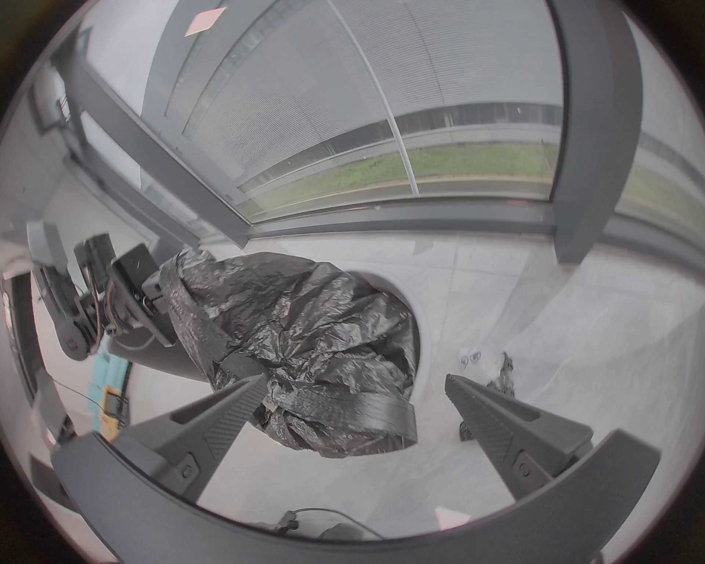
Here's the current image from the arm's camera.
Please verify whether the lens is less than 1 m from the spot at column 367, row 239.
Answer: Yes
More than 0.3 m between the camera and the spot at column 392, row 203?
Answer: Yes
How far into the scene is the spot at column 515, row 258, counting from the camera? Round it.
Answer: It's 0.37 m away.
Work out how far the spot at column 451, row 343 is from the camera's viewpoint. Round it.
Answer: The camera is 0.37 m from the spot at column 451, row 343.
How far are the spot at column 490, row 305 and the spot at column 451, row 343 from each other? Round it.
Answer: Somewhere around 0.12 m.
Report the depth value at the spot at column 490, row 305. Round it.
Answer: 0.36 m.
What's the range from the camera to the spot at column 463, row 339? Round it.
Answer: 0.36 m.
